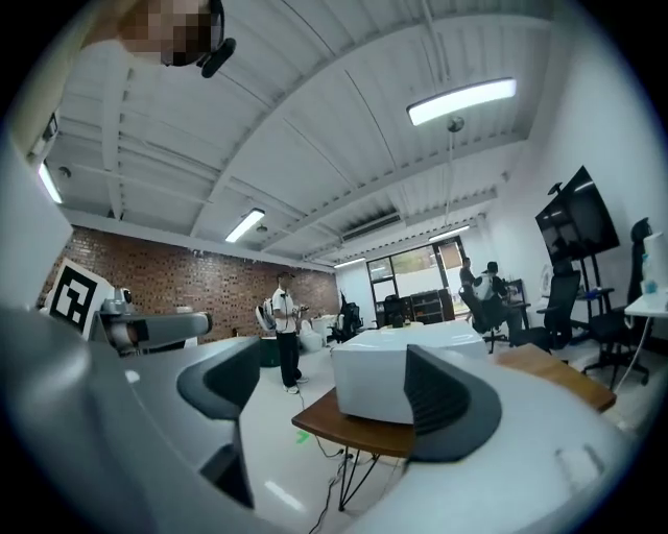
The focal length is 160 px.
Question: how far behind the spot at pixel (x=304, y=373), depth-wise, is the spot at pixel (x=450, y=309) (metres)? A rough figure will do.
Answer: 1.0 m.

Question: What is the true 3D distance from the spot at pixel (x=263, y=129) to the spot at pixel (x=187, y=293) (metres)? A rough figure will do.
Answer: 3.2 m.

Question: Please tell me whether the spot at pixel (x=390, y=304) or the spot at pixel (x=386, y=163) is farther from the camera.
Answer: The spot at pixel (x=390, y=304).

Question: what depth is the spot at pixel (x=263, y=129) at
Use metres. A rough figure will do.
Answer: 1.3 m.

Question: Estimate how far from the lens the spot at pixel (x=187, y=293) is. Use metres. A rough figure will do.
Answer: 2.4 m.

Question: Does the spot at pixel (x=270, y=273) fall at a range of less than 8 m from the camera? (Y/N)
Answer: Y.

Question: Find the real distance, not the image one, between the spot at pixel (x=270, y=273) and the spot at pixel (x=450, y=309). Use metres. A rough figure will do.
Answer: 4.9 m.

